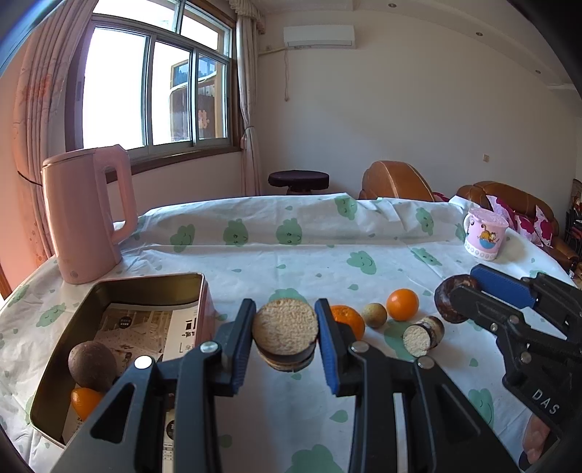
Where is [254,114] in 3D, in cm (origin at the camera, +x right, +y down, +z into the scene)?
(-32.8, -145.3, 208.3)

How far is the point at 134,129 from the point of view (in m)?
1.017

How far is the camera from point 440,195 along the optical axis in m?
1.603

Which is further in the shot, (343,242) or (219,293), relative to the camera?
(343,242)

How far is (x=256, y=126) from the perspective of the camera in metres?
2.250

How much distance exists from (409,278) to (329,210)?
0.634 ft

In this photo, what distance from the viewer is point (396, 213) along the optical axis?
405mm

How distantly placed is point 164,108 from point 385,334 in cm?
180.6

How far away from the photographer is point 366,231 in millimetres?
386

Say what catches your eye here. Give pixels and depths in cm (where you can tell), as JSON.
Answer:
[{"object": "open metal tin", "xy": [145, 289], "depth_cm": 21.9}, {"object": "pink printed cup", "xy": [485, 234]}, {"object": "brown round fruit", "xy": [91, 364]}, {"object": "cut dark-skinned chunk", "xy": [423, 334], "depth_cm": 16.2}, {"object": "small orange", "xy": [84, 400]}, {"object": "dark stool", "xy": [298, 180], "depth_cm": 198.1}]

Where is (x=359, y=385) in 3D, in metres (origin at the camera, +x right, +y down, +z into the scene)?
(0.026, 0.048, 0.064)

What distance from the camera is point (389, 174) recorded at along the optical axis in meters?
1.270

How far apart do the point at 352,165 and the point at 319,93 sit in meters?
0.920

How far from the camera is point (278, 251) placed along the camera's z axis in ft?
1.170

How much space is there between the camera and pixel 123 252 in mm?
357

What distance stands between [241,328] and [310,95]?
2.639 m

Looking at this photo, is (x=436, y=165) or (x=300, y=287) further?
(x=436, y=165)

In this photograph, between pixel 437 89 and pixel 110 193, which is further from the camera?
pixel 437 89
